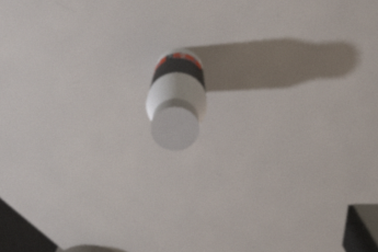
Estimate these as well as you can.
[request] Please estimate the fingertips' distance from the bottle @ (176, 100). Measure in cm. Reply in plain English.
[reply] Right now, the bottle @ (176, 100) is 13.2 centimetres from the gripper tips.
